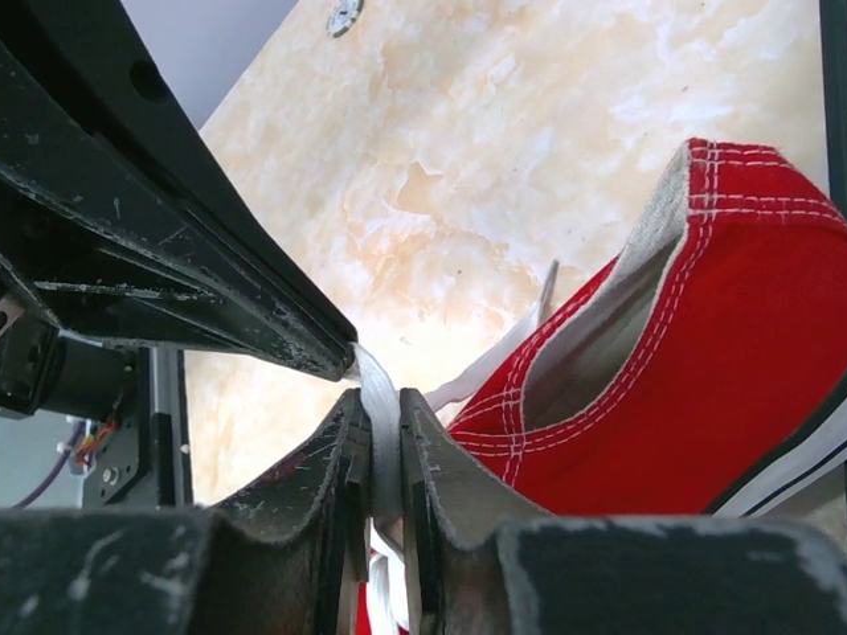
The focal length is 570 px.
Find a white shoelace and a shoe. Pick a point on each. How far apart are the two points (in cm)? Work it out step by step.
White shoelace: at (376, 404), depth ≈ 12.8 cm
Shoe: at (723, 364), depth ≈ 13.3 cm
Difference across the image ≈ 8.1 cm
Depth difference = 13.3 - 12.8 = 0.5 cm
Total distance = sqrt(difference across the image^2 + depth difference^2) = sqrt(8.1^2 + 0.5^2) = 8.1 cm
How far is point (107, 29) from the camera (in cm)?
11.2
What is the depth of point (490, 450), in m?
0.156
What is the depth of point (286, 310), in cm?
13.7
